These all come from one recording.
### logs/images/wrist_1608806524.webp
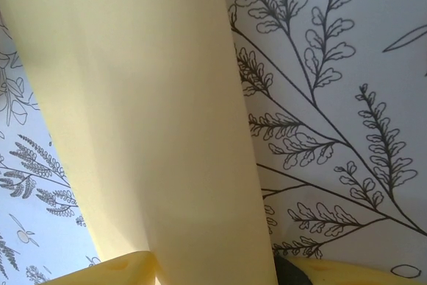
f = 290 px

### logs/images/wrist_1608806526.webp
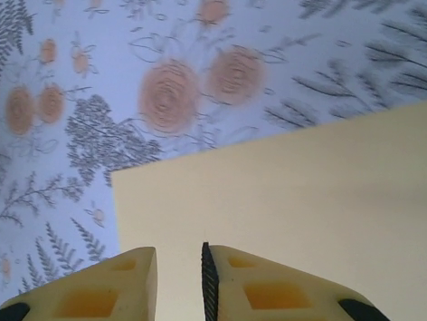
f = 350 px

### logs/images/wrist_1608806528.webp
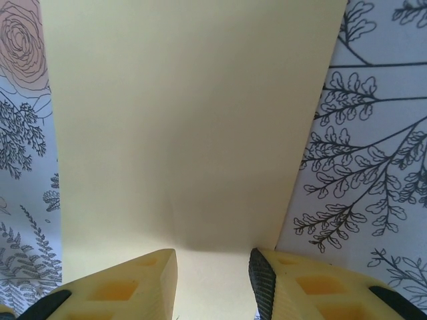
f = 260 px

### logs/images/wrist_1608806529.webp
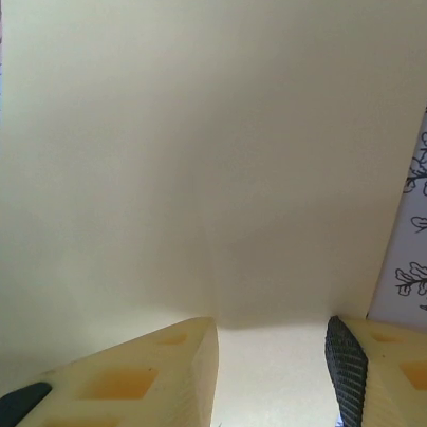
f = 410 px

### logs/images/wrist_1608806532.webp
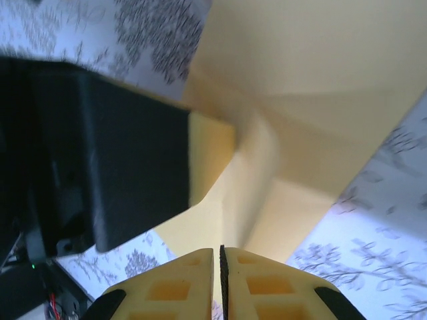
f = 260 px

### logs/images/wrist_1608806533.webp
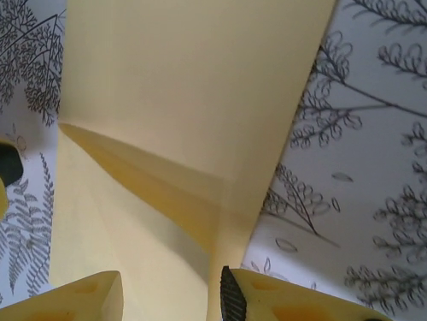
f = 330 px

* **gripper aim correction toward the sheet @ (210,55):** Right 11 mm, then up 57 mm.
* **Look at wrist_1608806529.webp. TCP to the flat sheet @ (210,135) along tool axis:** 11 mm.
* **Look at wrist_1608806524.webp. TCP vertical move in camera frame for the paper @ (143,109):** Up.
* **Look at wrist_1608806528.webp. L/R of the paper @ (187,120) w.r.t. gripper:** Left.
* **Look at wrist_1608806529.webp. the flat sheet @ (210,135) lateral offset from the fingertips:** Left 14 mm.
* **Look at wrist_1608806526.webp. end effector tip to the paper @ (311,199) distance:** 86 mm.
